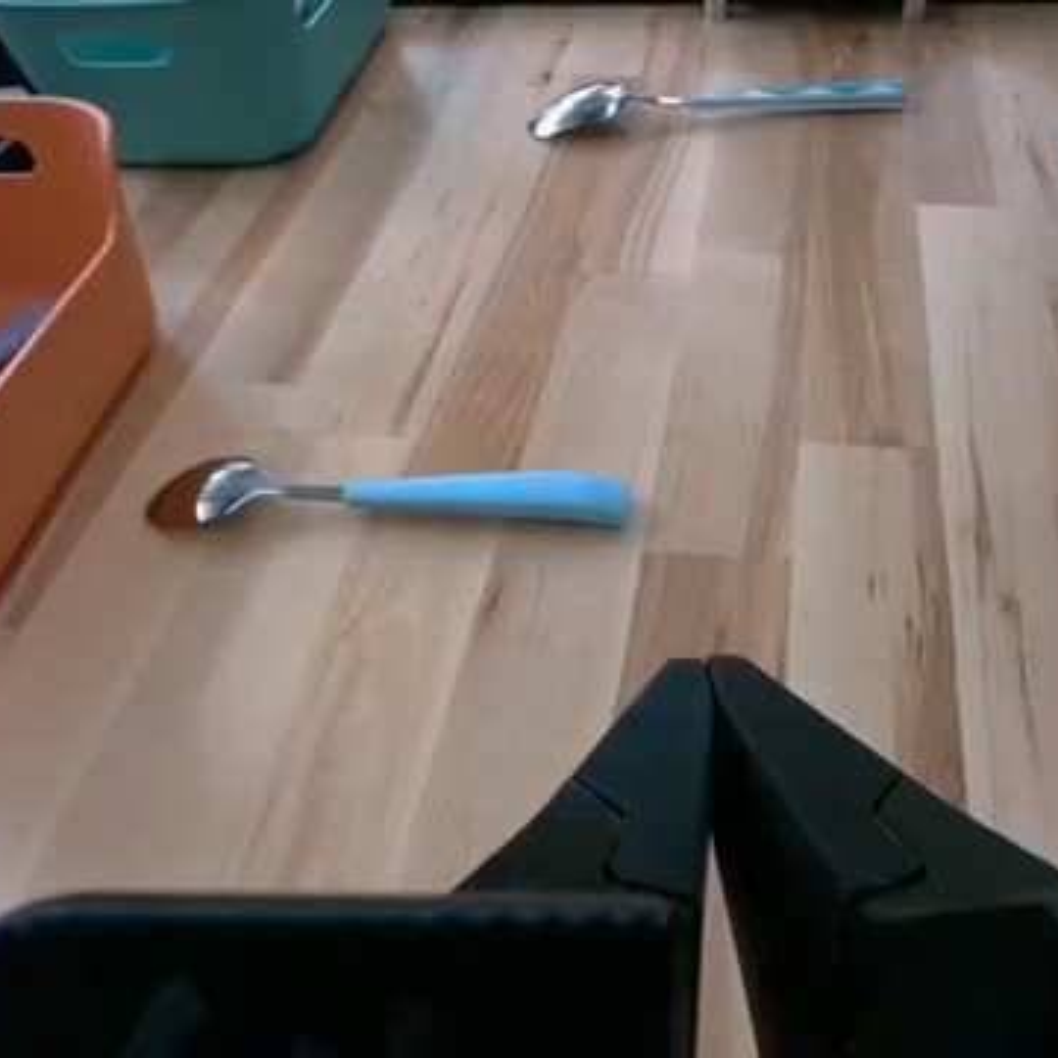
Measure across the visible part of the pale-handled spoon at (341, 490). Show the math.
Physical span: about 15.4 cm
Endpoints: (159, 492), (627, 489)
Span in the image = sqrt((627 - 159)^2 + (492 - 489)^2) = 468 px
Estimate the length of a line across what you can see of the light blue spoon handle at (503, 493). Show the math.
Physical span: about 8.6 cm
Endpoints: (351, 484), (627, 501)
Span in the image = sqrt((627 - 351)^2 + (501 - 484)^2) = 277 px
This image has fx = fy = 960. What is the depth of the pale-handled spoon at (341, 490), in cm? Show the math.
Distance = focal length * physical span / span in the image = 960 * 15.4 / 468 = 31.6 cm
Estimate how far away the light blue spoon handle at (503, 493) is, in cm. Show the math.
Distance = focal length * physical span / span in the image = 960 * 8.6 / 277 = 29.8 cm
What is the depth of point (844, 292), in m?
0.355
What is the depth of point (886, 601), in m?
0.266
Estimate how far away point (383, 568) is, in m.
0.283
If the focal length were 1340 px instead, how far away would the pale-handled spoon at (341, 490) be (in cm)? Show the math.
Distance = focal length * physical span / span in the image = 1340 * 15.4 / 468 = 44.1 cm
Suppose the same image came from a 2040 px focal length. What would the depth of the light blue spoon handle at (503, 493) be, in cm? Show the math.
Distance = focal length * physical span / span in the image = 2040 * 8.6 / 277 = 63.3 cm
